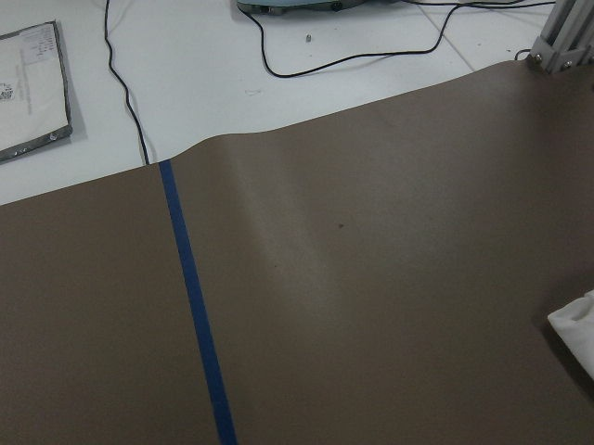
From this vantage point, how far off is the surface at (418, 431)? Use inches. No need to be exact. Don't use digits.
ten inches

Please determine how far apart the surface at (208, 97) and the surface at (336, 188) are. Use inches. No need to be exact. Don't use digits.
twelve inches

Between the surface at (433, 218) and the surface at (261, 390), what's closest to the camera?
the surface at (261, 390)

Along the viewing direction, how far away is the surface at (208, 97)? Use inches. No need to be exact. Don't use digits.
twenty-three inches

